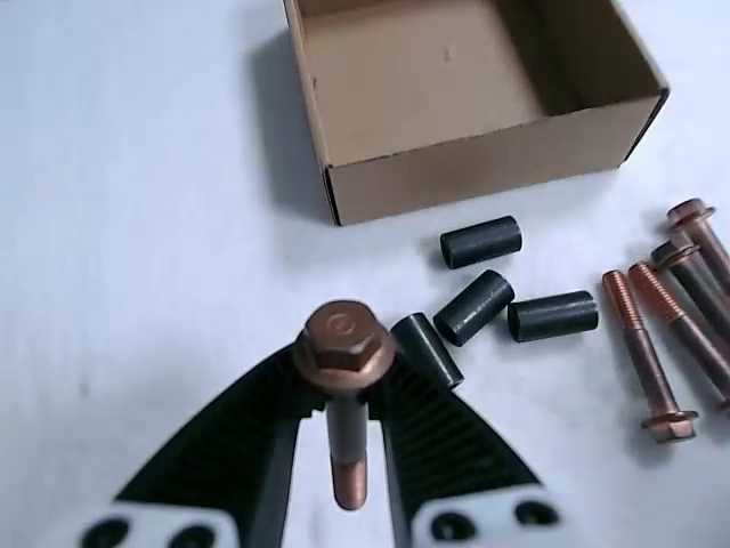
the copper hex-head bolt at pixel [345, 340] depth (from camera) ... 10.5 centimetres
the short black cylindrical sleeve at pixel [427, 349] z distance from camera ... 21.6 centimetres
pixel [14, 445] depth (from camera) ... 22.6 centimetres
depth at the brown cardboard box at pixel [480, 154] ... 23.1 centimetres
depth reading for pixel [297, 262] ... 25.6 centimetres
